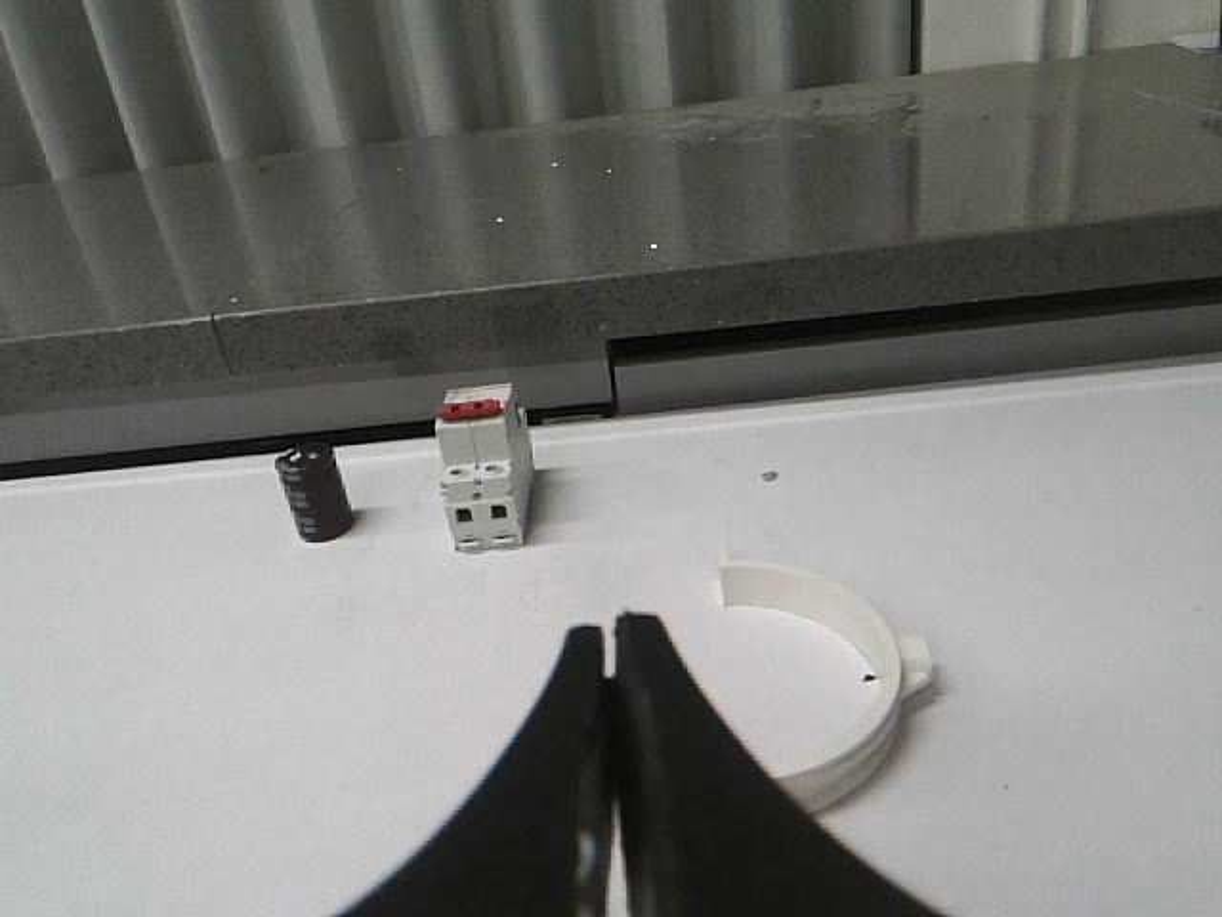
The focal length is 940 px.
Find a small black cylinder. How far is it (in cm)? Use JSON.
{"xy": [308, 469], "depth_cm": 48.9}
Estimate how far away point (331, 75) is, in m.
1.01
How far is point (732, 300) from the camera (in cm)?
55.0
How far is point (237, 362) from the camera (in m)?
0.56
